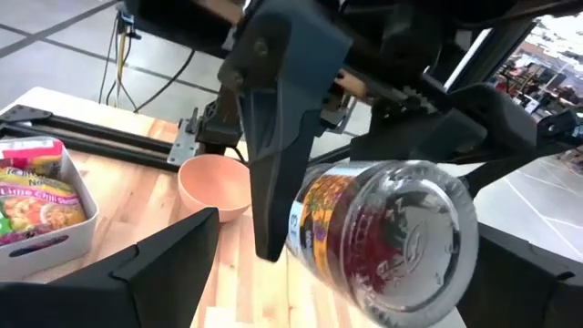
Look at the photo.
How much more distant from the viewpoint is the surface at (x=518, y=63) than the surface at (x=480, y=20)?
Roughly 410.0 centimeters.
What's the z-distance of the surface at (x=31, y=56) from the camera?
Roughly 219.8 centimeters.
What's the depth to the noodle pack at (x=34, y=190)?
Roughly 37.3 centimeters.
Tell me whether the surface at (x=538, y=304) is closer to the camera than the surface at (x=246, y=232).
Yes.
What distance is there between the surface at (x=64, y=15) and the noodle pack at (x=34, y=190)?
Roughly 349.4 centimeters.
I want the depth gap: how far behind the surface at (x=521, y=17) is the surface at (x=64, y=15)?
Roughly 276.6 centimeters.
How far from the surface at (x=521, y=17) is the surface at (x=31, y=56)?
Roughly 303.7 centimeters.
